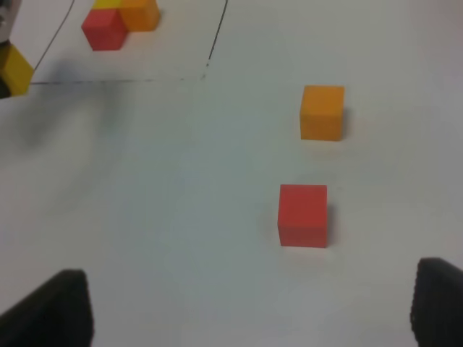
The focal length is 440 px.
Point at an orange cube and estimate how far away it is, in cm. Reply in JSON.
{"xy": [322, 106], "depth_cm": 43.4}
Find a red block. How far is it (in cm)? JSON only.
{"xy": [302, 211], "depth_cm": 36.7}
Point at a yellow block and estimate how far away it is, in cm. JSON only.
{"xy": [17, 72], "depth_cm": 41.5}
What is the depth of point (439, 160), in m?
0.425
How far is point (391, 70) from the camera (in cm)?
50.8
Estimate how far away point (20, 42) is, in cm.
65.9
